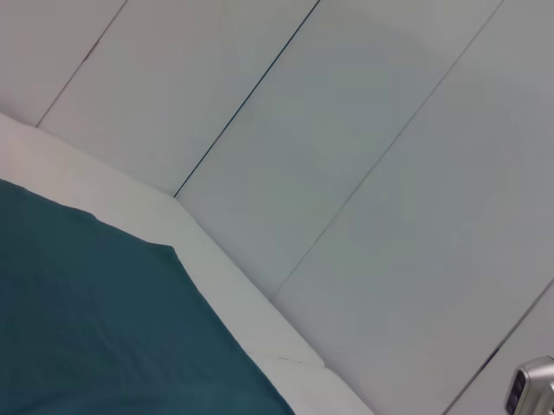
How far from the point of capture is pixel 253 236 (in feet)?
3.79

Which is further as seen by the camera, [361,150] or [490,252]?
[361,150]

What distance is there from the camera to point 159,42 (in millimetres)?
1044

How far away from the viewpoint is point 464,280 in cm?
90.0

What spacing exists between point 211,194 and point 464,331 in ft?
2.09

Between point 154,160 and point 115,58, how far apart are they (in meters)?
0.26

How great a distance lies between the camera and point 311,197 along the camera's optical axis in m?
1.11

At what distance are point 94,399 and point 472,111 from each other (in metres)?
0.83

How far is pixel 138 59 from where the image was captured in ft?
3.40

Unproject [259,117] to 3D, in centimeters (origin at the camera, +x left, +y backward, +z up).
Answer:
(2.9, -123.1, 22.1)

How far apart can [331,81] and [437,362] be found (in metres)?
0.62

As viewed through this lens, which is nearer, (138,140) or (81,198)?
(81,198)

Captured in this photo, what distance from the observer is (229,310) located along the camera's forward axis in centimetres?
83.8

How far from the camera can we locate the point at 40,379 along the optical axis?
0.39 metres

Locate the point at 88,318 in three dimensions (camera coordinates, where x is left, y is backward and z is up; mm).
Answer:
(178, -517, -105)

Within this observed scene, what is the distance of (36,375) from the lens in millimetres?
394

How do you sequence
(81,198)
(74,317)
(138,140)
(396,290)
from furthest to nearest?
(138,140) > (396,290) > (81,198) > (74,317)

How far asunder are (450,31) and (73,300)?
87.0 centimetres

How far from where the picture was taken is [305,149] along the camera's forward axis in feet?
3.76

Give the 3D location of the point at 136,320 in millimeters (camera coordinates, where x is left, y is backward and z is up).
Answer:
(149, -583, -120)

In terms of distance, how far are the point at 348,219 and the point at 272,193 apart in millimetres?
197

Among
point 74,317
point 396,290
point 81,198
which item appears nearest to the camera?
point 74,317

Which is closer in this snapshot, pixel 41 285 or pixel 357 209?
pixel 41 285
